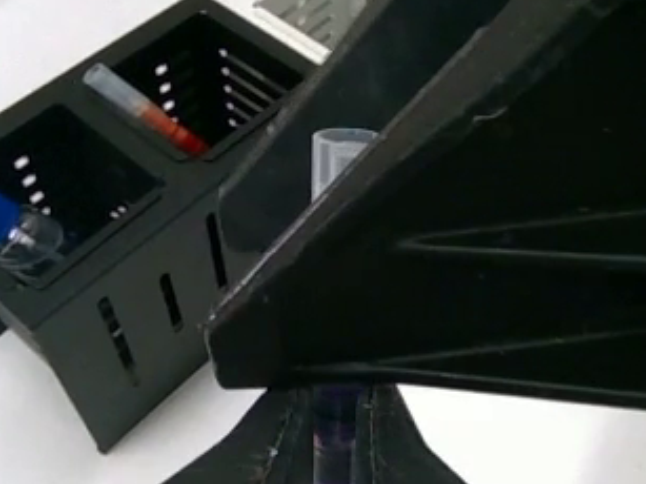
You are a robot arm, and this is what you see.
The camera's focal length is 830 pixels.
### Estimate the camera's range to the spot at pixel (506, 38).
Roughly 10.0 centimetres.

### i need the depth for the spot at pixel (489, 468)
Roughly 41.7 centimetres.

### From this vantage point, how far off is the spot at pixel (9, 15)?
Roughly 63.1 centimetres.

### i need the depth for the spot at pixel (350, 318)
Roughly 12.0 centimetres.

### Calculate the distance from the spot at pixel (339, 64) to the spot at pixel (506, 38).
Roughly 5.4 centimetres.

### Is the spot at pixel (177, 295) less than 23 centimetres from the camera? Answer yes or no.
No.

